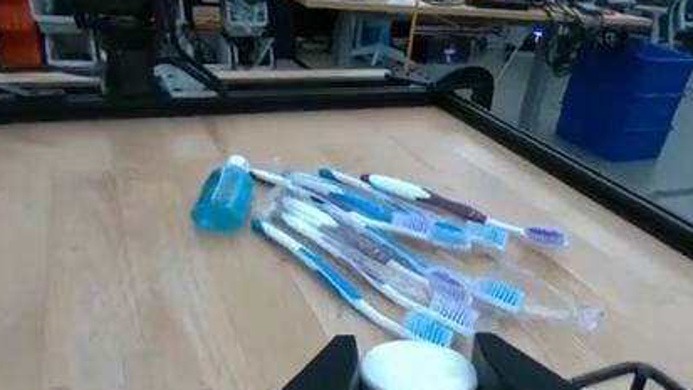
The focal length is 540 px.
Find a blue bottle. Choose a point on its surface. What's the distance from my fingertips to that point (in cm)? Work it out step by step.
Where the fingertips would meet: at (412, 355), depth ≈ 10.9 cm
Blue bottle: at (220, 209), depth ≈ 37.9 cm
Ahead = object depth − fingertip depth = 37.9 − 10.9 = 27.0 cm
Right of the fingertips ≈ -10.8 cm
Down from the fingertips ≈ -5.6 cm
Total distance = √(ahead² + right² + down²) = √(27.0² + (-10.8)² + (-5.6)²) = 29.6 cm
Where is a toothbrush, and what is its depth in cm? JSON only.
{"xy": [422, 328], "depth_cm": 29.7}
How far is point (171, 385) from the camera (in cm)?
25.7
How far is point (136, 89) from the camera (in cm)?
55.7
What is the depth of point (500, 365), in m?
0.09
